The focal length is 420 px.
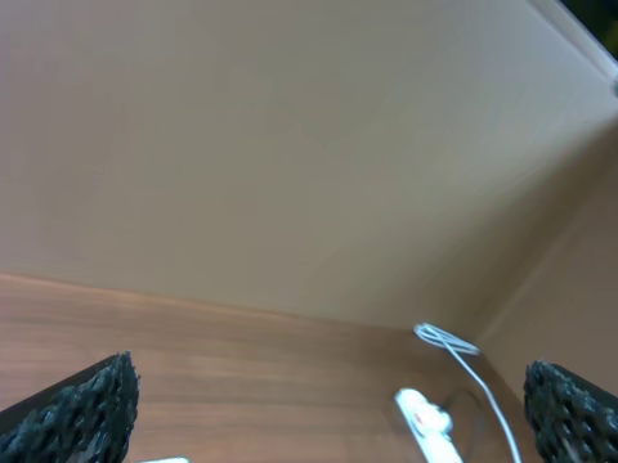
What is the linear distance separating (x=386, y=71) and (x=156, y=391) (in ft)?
1.978

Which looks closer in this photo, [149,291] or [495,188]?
[149,291]

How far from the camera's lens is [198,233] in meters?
0.739

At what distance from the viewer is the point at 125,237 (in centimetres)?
70.4

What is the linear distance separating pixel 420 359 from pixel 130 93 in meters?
0.807

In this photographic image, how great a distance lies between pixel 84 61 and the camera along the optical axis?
1.817 ft

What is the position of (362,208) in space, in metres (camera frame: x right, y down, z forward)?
(0.105, -0.044, 0.809)

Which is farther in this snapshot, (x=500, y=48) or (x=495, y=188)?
(x=495, y=188)

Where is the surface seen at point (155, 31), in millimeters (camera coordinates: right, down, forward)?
(-199, -260, 556)

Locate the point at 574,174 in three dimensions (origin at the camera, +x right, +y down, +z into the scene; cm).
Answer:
(62.3, -13.4, 92.9)

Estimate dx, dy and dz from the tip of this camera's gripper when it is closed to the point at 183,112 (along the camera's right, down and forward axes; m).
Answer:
(-0.187, -0.207, 0.525)

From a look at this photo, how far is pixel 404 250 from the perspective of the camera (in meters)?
0.904

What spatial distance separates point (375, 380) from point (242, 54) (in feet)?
2.119

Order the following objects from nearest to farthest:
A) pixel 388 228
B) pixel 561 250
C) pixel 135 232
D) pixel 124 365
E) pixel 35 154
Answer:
pixel 124 365 → pixel 35 154 → pixel 135 232 → pixel 388 228 → pixel 561 250

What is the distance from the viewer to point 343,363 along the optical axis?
2.761 feet

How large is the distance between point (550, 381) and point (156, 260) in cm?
73.0

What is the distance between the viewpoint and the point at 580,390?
0.076m

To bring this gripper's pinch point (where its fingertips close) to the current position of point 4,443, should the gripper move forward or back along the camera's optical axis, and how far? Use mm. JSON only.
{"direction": "back", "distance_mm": 33}

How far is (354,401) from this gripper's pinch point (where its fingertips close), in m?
0.728

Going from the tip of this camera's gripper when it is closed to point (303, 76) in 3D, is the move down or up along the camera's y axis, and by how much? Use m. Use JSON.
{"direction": "up", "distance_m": 0.271}

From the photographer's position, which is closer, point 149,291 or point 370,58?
point 370,58

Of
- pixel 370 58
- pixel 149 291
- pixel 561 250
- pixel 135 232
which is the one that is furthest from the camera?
pixel 561 250

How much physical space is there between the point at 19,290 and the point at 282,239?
420 mm

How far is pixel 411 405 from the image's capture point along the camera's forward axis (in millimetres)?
776

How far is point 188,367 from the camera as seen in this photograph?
675mm

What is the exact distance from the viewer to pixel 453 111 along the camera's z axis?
2.448 ft

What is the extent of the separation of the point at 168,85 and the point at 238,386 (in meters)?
0.469
